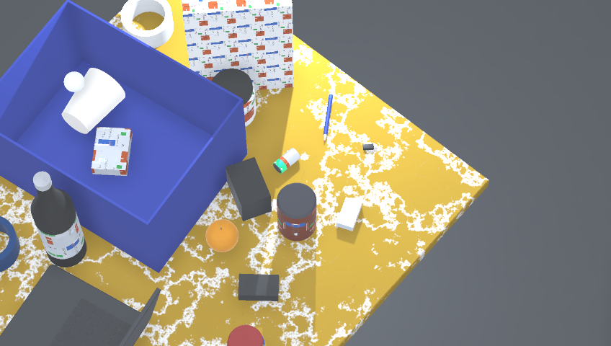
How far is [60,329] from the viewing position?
2.746 metres

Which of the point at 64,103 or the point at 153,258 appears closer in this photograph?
the point at 153,258

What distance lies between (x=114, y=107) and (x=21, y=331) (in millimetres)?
482

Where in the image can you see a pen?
(328, 116)

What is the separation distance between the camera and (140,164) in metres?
2.908

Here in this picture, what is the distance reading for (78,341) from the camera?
273.7 cm

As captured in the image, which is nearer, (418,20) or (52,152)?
(52,152)

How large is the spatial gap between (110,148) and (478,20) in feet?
4.783

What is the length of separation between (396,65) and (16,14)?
3.404 feet

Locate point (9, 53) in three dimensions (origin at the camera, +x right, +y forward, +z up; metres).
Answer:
(-0.791, 3.980, 0.318)

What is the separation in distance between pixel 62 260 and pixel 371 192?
60.3 centimetres

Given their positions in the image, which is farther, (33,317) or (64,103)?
(64,103)

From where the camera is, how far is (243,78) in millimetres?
2880

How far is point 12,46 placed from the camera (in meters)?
3.990

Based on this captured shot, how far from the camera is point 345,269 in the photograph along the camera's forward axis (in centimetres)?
281.4

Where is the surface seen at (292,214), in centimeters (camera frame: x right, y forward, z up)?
(-2.5, 274.3, -7.6)

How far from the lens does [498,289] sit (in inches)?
144.88

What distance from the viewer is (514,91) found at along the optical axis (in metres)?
3.929
